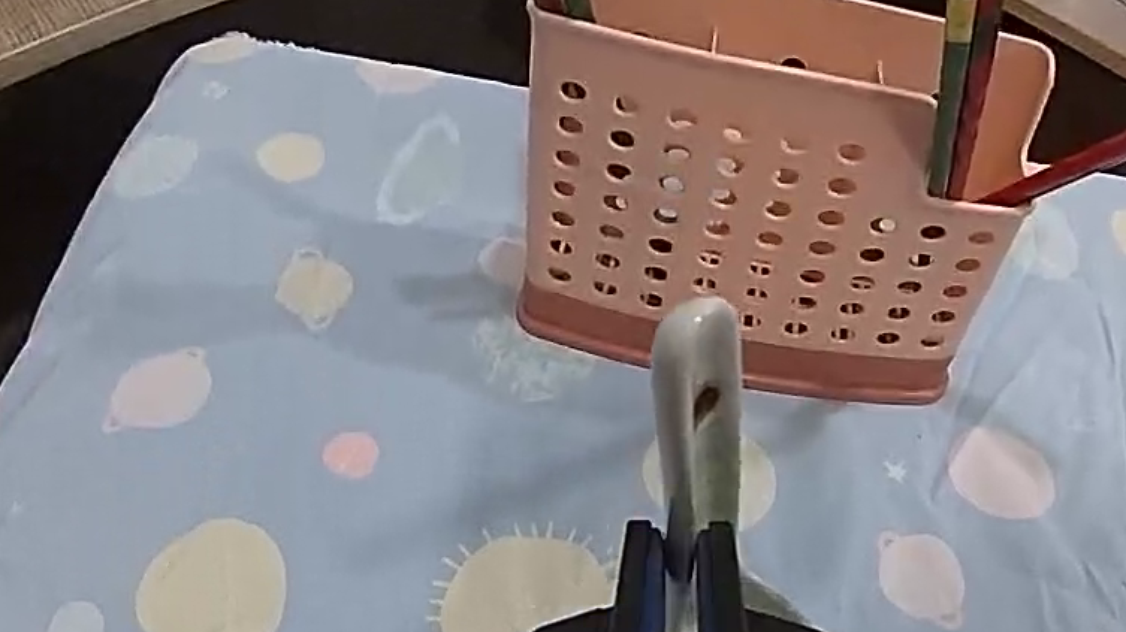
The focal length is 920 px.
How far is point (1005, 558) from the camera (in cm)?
33.1
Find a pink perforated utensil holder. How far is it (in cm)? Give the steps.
Position in the image: (733, 135)
Opposite edges: (528, 137), (1015, 234)
Apparent span = √((1015 - 528)² + (234 - 137)²) = 497 px
True span ≈ 18.0 cm
Distance = focal length × true span / apparent span = 920 × 18.0 / 497 = 33.3 cm
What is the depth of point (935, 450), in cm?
36.4
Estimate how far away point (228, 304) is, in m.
0.353
